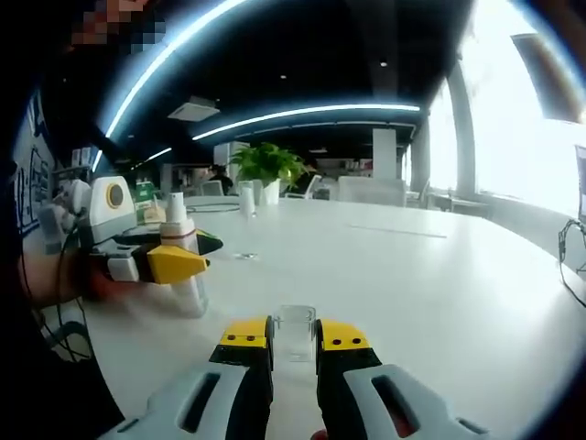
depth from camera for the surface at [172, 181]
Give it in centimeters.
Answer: About 439.9 centimeters from the camera.
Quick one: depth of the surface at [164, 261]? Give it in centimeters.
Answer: Roughly 11.7 centimeters.
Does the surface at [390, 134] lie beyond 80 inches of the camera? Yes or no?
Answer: yes
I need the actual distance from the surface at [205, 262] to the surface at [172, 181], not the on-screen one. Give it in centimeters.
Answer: Around 565.0 centimeters, point to point.
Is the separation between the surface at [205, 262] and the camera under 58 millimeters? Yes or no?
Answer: no
